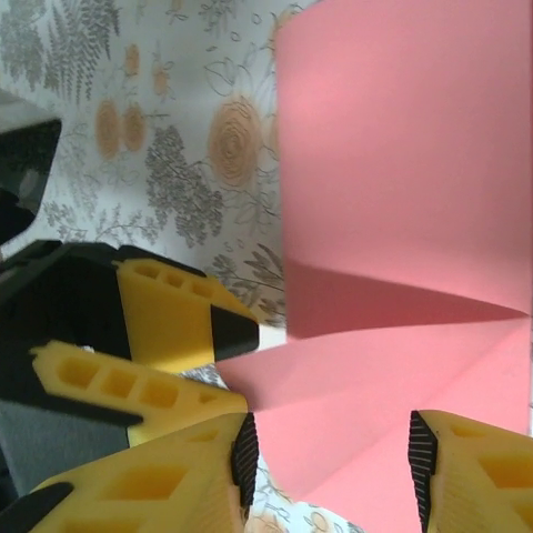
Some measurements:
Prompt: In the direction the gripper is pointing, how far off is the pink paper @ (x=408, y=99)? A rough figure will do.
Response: 8 cm

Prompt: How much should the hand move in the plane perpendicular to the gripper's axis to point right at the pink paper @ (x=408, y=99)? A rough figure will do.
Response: Right by 3 cm, then up by 6 cm

